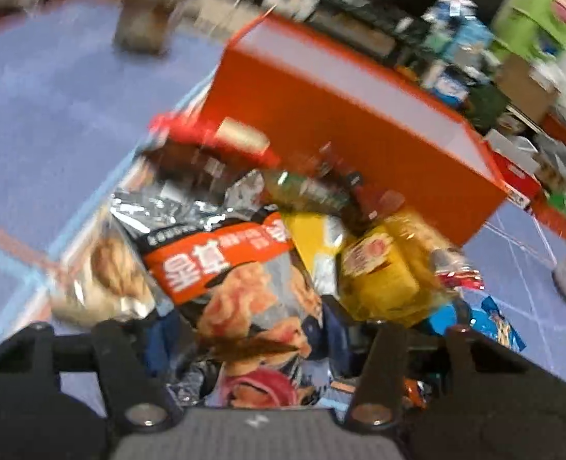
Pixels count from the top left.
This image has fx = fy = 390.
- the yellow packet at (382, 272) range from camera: 0.215 meters
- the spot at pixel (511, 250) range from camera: 0.495 meters
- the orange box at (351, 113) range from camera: 0.289 meters
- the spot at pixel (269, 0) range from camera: 1.392 meters
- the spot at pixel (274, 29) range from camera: 0.405 meters
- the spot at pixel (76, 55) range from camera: 0.375 meters
